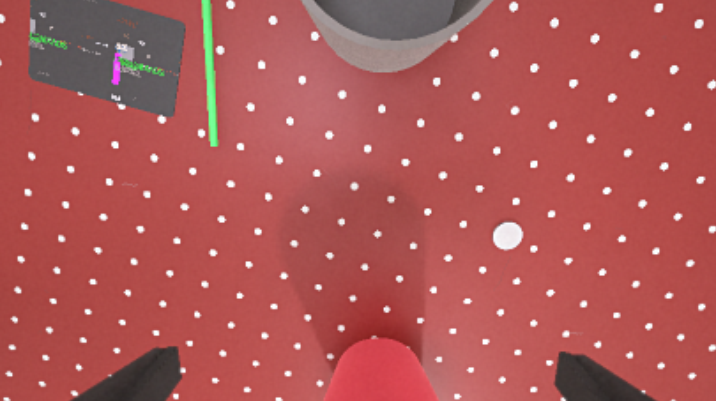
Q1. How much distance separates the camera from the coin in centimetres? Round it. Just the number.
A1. 25

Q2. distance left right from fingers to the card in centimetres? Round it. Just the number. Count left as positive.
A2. +15

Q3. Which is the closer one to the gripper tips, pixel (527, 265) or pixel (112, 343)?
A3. pixel (527, 265)

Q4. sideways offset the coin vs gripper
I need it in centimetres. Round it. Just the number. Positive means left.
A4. -9

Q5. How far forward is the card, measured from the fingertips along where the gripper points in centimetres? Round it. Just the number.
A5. 16

